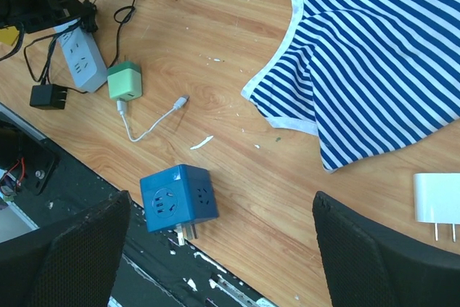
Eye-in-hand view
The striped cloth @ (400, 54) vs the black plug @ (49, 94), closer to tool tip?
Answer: striped cloth
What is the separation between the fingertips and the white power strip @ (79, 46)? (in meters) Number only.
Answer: 0.416
